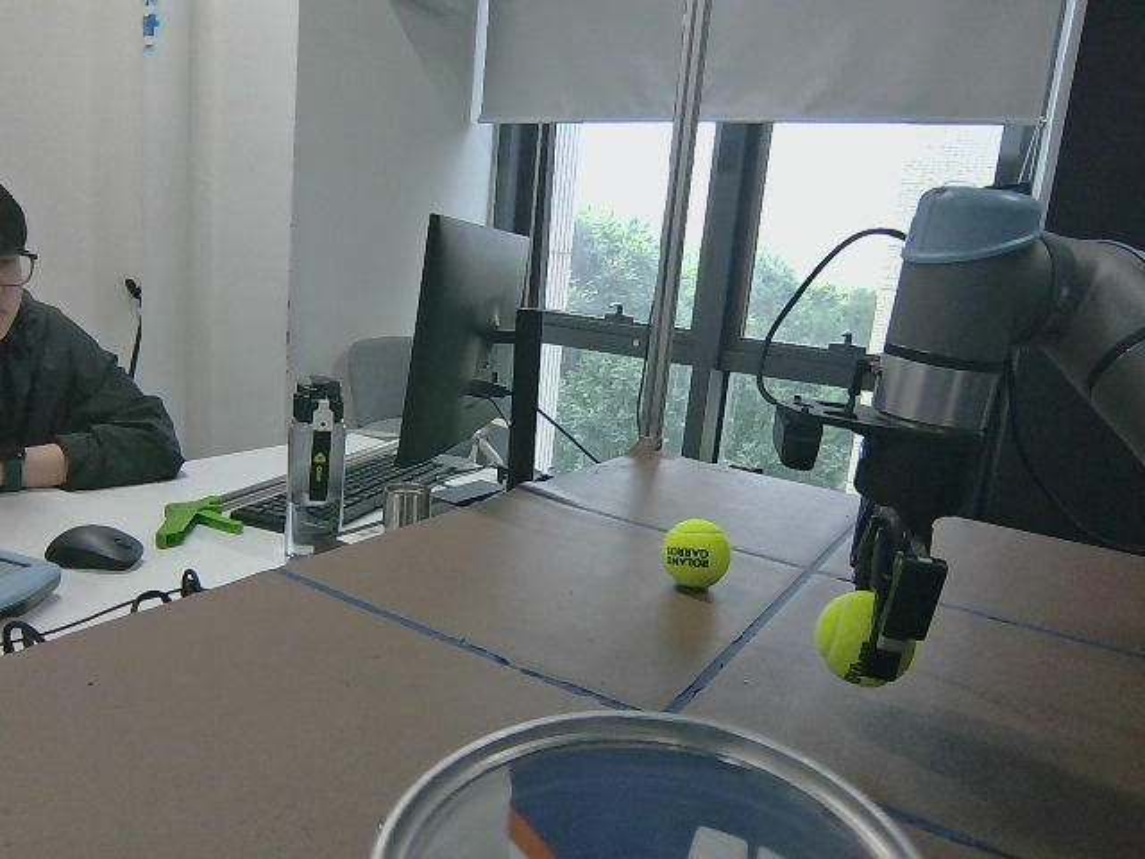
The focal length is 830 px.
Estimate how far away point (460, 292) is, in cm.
111.1
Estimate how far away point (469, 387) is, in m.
1.216
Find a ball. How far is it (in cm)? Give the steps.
Location: (698, 550)
Opposite edges: (662, 553), (730, 553)
Apparent size = 730 - 662 = 68 px
Actual size: about 6.6 cm
Distance from the camera = focal length * actual size / apparent size = 830 * 6.6 / 68 = 80.6 cm
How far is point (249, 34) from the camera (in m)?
2.213
